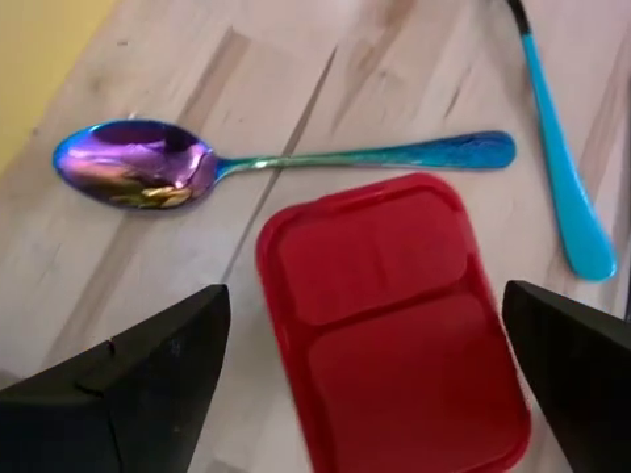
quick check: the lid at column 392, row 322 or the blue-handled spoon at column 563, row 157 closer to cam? the lid
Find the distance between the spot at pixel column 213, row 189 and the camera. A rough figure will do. 17 centimetres
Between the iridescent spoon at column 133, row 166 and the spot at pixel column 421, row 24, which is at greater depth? the spot at pixel column 421, row 24
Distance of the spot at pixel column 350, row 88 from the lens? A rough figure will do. 18 centimetres
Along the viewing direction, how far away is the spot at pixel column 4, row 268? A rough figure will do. 16 centimetres
